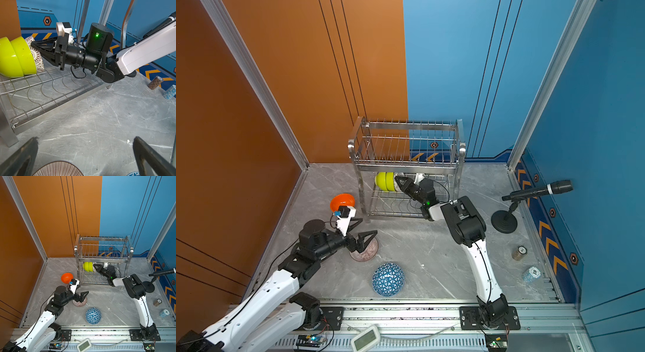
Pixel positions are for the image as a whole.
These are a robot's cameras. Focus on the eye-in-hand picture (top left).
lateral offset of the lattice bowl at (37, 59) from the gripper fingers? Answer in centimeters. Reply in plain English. In the left-right direction, the lattice bowl at (37, 59) is displaced from the claw by 14.5 centimeters left.
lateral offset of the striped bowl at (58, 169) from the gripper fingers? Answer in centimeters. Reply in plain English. In the left-right direction, the striped bowl at (58, 169) is displaced from the claw by 5.3 centimeters left.
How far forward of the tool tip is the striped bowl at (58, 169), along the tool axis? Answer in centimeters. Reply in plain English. In the gripper's forward direction, the gap from the tips to the striped bowl at (58, 169) measures 3.7 centimeters.
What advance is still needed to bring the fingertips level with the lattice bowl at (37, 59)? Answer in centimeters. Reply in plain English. Measured along the approach axis, the fingertips are short of the lattice bowl at (37, 59) by 23.6 centimeters.
